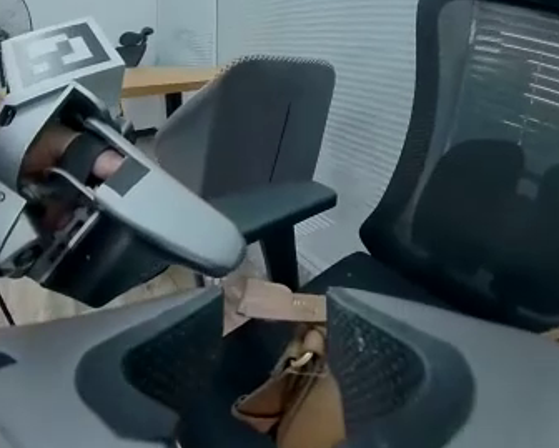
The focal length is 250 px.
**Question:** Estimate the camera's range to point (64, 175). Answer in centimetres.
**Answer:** 10.3

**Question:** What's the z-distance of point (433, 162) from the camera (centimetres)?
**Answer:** 37.9

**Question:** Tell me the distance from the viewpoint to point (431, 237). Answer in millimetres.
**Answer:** 418

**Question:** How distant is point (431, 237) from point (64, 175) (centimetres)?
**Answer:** 49.4

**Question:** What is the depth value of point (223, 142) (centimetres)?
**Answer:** 41.5

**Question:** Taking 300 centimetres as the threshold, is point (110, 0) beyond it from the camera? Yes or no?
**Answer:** no

